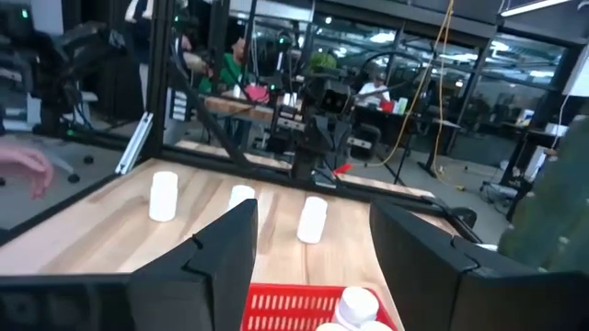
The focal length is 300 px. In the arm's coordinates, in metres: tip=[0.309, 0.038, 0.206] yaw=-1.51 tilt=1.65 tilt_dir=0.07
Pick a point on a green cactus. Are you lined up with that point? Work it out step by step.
Green cactus: at (545, 240)
Going straight down, the gripper lands: below the picture
Error right in the picture ≈ 0.181 m
Error up in the picture ≈ 0.094 m
Picture right, in the arm's axes = (cos(yaw), sin(yaw)) = (cos(-1.51), sin(-1.51)) = (0.061, -0.998)
Picture up, in the arm's axes = (-sin(yaw), cos(yaw)) = (0.998, 0.061)
Move = error right × picture right + error up × picture up = 0.181 × (0.061, -0.998) + 0.094 × (0.998, 0.061) = (0.105, -0.175) m
New position = tip + move = (0.309, 0.038) + (0.105, -0.175) = (0.414, -0.137) m
Distance to move = √(0.105² + (-0.175)²) = 0.204 m
Lined up (within 0.02 m)? 0.204 ≥ 0.02, so no
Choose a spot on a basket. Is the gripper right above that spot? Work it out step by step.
Basket: at (285, 307)
Going straight down, the gripper lands: below the picture
Error right in the picture ≈ 0.011 m
Error up in the picture ≈ 0.159 m
Picture right, in the arm's axes = (cos(yaw), sin(yaw)) = (cos(-1.51), sin(-1.51)) = (0.061, -0.998)
Picture up, in the arm's axes = (-sin(yaw), cos(yaw)) = (0.998, 0.061)
Move = error right × picture right + error up × picture up = 0.011 × (0.061, -0.998) + 0.159 × (0.998, 0.061) = (0.159, -0.001) m
New position = tip + move = (0.309, 0.038) + (0.159, -0.001) = (0.468, 0.037) m
Distance to move = √(0.159² + (-0.001)²) = 0.159 m
Lined up (within 0.02 m)? 0.159 ≥ 0.02, so no
